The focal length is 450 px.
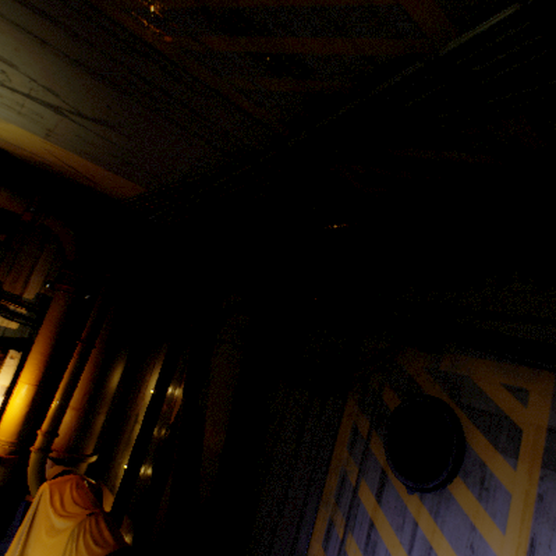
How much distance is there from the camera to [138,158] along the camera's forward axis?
617 cm

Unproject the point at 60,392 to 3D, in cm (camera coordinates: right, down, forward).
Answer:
(-355, 188, 774)

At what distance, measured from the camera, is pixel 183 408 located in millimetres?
7119

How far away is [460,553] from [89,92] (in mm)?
5447

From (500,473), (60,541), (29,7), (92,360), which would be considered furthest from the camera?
(92,360)

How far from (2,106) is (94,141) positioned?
1124mm

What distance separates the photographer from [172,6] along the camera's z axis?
10.1 ft

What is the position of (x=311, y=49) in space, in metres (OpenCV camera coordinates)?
(0.24, -1.57, 3.02)

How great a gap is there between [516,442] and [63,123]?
6073mm

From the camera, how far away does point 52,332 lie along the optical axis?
815cm

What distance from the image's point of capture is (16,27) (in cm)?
397

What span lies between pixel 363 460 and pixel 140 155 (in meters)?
4.65

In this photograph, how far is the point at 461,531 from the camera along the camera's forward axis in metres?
3.50

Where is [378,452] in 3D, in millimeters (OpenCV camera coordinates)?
(1014, 1714, 4361)

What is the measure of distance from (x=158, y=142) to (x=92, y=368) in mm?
4724

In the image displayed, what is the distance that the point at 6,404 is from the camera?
838cm

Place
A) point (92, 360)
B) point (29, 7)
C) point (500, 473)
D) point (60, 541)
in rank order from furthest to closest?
point (92, 360) > point (60, 541) > point (29, 7) > point (500, 473)

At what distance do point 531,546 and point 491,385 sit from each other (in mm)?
1179

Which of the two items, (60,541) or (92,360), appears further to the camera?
(92,360)

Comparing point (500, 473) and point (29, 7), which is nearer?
point (500, 473)

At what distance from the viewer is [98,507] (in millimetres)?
6656

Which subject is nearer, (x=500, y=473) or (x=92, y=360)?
(x=500, y=473)

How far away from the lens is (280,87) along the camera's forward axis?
140 inches
